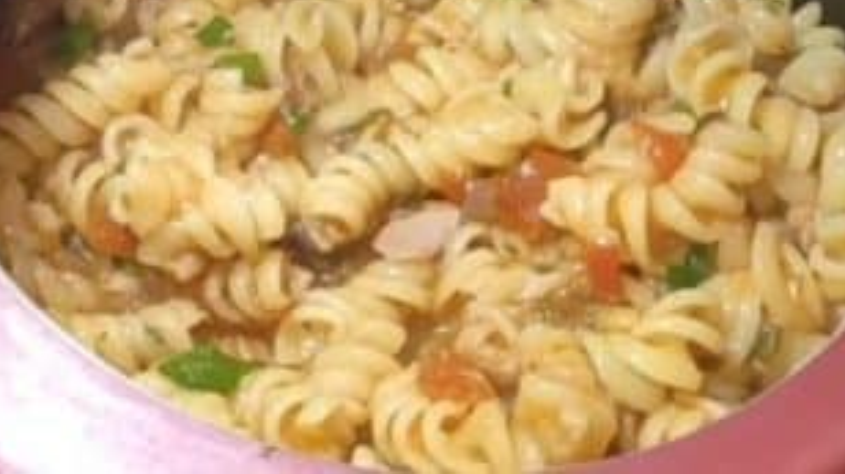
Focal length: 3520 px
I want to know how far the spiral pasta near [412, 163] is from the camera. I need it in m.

0.676

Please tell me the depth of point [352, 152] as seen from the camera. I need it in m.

0.682

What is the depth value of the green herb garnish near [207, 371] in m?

0.640

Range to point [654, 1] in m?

0.699

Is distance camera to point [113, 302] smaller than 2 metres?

Yes

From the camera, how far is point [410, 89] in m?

0.690

